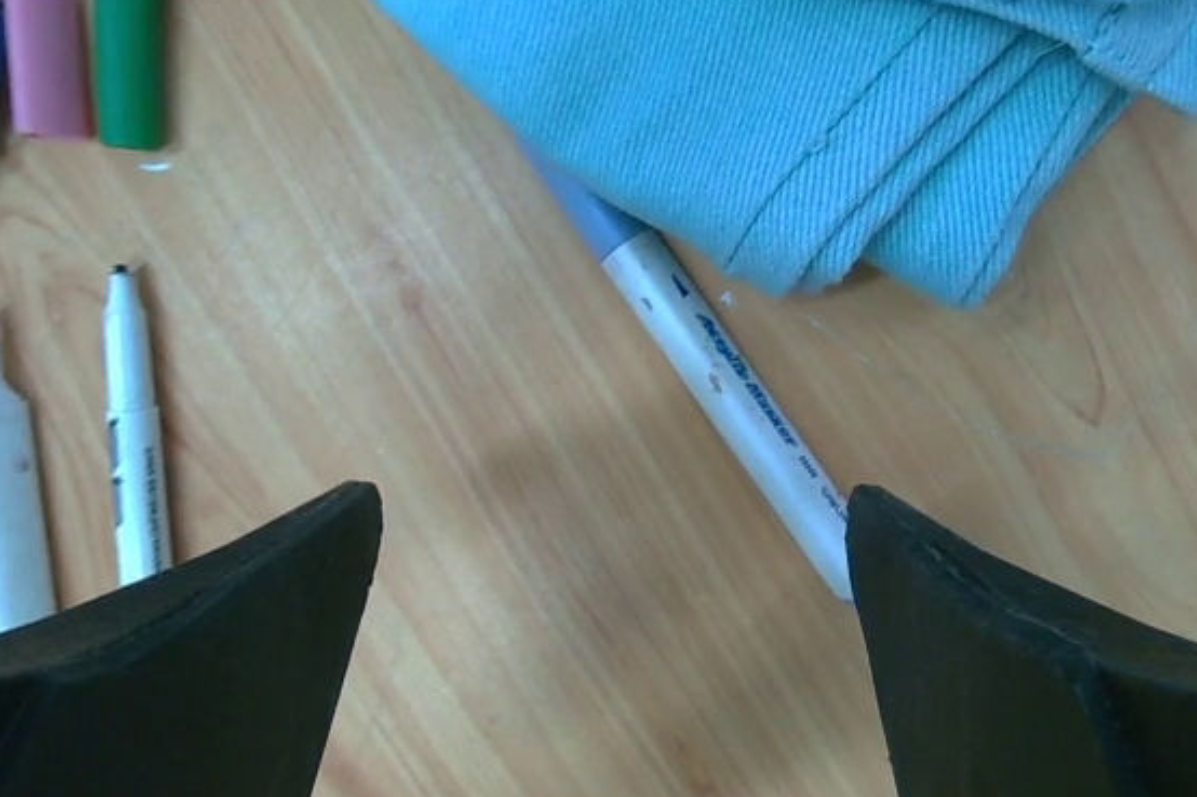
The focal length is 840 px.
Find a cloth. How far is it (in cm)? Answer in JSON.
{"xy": [813, 78], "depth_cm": 13.9}
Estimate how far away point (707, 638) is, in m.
0.187
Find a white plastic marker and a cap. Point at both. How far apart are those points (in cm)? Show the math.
White plastic marker: pixel (636, 255), depth ~ 16.6 cm
Cap: pixel (44, 35), depth ~ 16.8 cm
Gap across the image ~ 12.8 cm
Depth gap = 16.8 - 16.6 = 0.2 cm
Total distance = sqrt(gap across the image**2 + depth gap**2) = sqrt(12.8**2 + 0.2**2) = 12.8 cm
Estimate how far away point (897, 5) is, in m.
0.135
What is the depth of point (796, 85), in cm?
14.0
